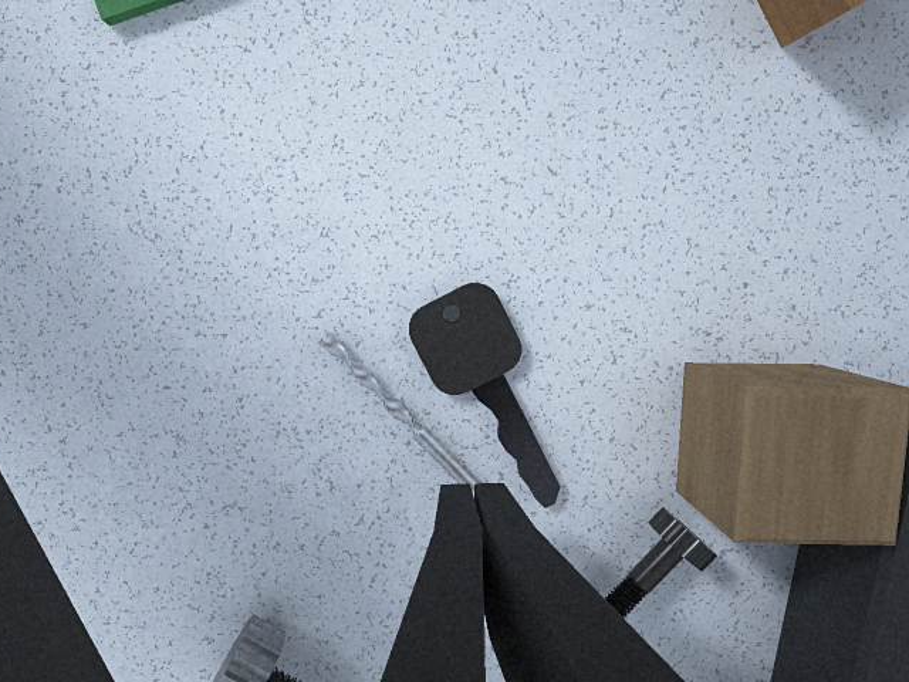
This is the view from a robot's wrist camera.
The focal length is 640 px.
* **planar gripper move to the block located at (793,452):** 5.7 cm to the right; 1.9 cm up
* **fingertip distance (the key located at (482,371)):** 3.4 cm
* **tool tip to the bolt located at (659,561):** 4.5 cm
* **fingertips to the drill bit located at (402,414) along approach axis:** 1.7 cm
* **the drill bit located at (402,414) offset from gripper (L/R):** 1.5 cm to the left
